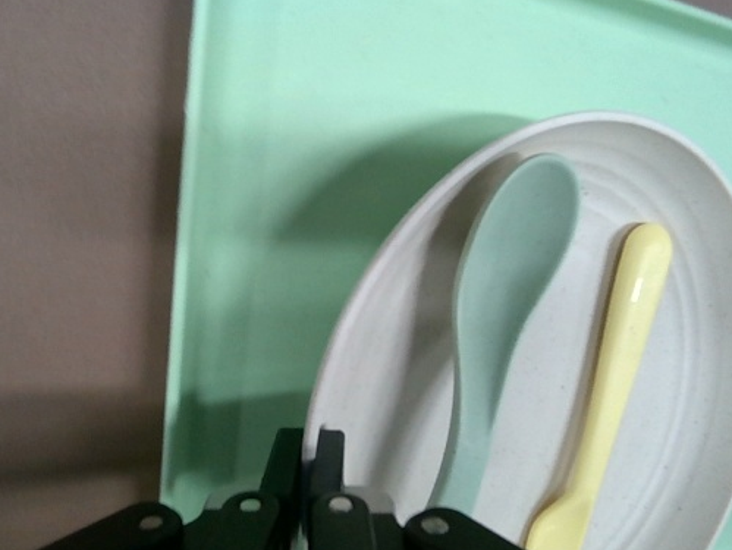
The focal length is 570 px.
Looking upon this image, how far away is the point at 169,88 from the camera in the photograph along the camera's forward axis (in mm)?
149

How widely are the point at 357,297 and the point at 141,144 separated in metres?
0.071

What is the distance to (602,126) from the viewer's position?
162 mm

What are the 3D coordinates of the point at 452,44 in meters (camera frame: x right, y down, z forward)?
(0.027, -0.071, 0.176)

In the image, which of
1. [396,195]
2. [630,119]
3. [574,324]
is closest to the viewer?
[630,119]

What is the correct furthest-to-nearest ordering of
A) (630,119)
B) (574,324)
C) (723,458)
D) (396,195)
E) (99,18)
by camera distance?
1. (723,458)
2. (574,324)
3. (396,195)
4. (630,119)
5. (99,18)

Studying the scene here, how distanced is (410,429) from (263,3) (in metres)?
0.132

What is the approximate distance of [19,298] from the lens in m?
0.146

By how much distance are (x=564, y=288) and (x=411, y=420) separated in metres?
0.069

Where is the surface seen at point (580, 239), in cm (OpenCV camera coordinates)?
(7.1, -1.2, 19.2)

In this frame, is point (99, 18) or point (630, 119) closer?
point (99, 18)

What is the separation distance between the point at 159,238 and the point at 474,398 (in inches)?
4.13

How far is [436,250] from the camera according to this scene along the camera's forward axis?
0.550 feet

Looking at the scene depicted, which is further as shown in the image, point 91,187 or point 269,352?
point 269,352

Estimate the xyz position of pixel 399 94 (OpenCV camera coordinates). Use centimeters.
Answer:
(1.0, -5.5, 17.2)

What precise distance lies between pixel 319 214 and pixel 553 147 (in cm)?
7.1

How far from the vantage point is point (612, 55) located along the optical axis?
0.205 meters

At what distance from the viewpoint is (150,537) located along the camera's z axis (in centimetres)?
10.5

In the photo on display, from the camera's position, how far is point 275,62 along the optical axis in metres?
0.154

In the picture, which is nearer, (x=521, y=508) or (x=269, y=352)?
(x=269, y=352)

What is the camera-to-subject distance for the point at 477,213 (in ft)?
0.551

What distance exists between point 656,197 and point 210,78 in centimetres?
14.7

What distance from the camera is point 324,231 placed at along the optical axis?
0.564 ft
